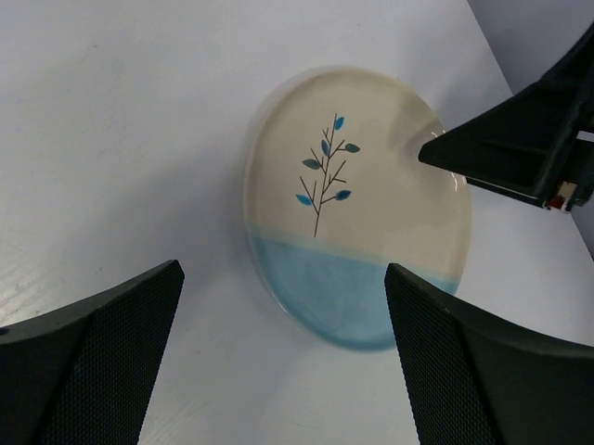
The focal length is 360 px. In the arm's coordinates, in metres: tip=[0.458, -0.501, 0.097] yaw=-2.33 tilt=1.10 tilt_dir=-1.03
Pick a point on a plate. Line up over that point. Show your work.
Plate: pixel (343, 203)
Spot straight below the gripper: (226, 270)
Error right in the picture ≈ 0.078 m
Error up in the picture ≈ 0.048 m
Picture right, in the arm's axes = (cos(yaw), sin(yaw)) = (cos(-2.33), sin(-2.33)) = (-0.688, -0.725)
Picture up, in the arm's axes = (-sin(yaw), cos(yaw)) = (0.725, -0.688)
Move = error right · picture right + error up · picture up = 0.078 · (-0.688, -0.725) + 0.048 · (0.725, -0.688) = (-0.019, -0.090) m
Goal = tip + move = (0.458, -0.501) + (-0.019, -0.090) = (0.439, -0.591) m
Length of the move = √((-0.019)² + (-0.090)²) = 0.092 m
Lined up before the move (within 0.02 m)? 0.092 ≥ 0.02, so no
